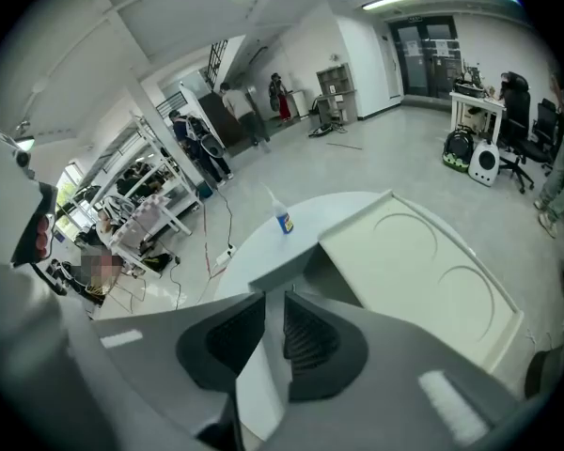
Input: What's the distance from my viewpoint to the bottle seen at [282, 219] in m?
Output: 0.31
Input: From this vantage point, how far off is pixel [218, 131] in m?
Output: 3.43
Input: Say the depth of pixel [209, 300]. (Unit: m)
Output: 1.16
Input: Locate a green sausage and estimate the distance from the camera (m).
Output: not in this picture
